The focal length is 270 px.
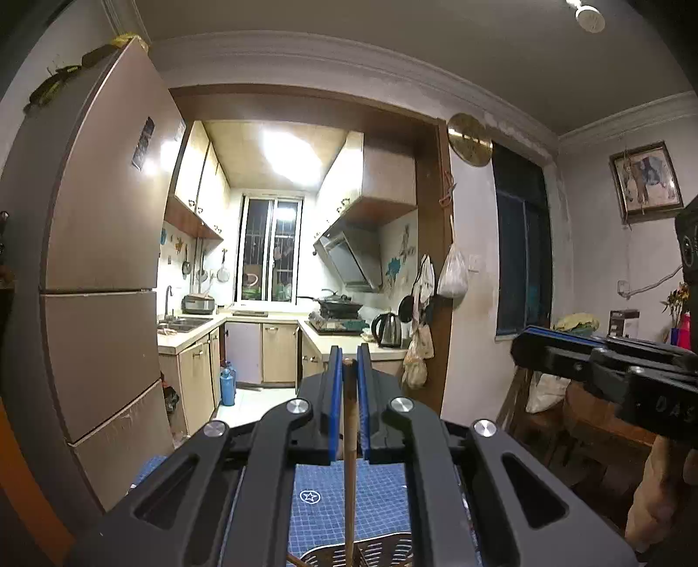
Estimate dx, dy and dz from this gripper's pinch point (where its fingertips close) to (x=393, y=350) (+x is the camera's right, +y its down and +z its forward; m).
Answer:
(0.250, 0.323, 1.385)

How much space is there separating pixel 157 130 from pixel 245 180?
236.1 cm

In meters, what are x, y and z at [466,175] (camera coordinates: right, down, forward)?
(0.650, -0.632, 1.303)

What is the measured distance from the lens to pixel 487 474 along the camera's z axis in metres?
0.05

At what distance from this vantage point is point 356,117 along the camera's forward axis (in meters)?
1.25

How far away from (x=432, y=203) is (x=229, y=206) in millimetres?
2540

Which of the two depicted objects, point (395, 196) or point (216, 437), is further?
point (395, 196)

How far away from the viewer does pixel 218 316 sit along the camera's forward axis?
8.257 feet

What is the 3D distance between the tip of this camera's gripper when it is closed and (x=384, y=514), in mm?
454

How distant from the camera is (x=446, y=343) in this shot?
1259 millimetres

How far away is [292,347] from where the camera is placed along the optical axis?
2.70m

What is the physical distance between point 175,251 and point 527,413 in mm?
3207

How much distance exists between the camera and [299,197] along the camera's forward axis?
3.24 meters

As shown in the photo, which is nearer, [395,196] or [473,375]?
[473,375]

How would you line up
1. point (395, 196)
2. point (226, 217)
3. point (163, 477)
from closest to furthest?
1. point (163, 477)
2. point (395, 196)
3. point (226, 217)

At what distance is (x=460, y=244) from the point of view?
4.189ft

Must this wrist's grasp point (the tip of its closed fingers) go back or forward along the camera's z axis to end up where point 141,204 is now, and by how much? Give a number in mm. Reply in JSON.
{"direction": "forward", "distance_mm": 505}

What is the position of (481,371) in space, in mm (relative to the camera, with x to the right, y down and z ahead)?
(741, 469, 1334)

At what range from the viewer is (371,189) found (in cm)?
145.2

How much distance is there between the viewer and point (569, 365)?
8.6cm

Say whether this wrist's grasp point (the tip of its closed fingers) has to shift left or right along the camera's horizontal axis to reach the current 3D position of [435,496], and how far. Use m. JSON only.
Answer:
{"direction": "right", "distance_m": 0.019}

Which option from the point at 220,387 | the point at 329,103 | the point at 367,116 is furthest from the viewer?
the point at 220,387

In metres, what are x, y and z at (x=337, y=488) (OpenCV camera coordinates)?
(-0.026, 0.415, 0.445)

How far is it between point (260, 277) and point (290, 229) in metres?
0.72

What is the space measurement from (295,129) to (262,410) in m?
2.39

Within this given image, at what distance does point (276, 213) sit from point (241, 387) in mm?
2154

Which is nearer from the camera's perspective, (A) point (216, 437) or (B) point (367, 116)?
(A) point (216, 437)
